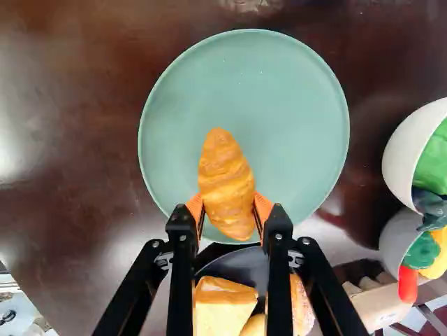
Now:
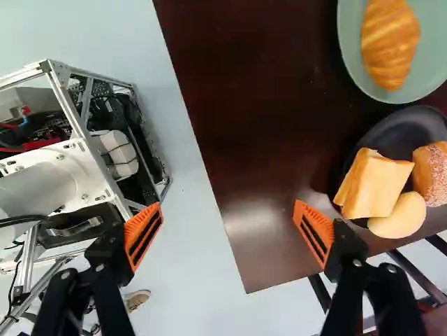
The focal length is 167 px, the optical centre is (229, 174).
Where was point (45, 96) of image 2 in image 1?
out of view
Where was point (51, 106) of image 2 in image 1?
out of view
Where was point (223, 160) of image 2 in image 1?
[43, 277]
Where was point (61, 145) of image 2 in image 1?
out of view
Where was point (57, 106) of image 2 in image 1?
out of view
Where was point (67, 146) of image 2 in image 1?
out of view
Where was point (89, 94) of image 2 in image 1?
out of view
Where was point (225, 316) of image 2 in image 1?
out of view
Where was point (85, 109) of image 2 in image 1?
out of view
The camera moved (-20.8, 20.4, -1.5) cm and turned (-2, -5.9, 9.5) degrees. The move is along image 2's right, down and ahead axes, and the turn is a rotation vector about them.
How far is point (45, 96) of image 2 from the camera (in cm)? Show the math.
Same point in image 1: out of view, so can't triangulate
Estimated depth ≈ 54.3 cm
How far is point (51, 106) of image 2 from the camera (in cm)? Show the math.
Same point in image 1: out of view, so can't triangulate
Estimated depth ≈ 56.4 cm
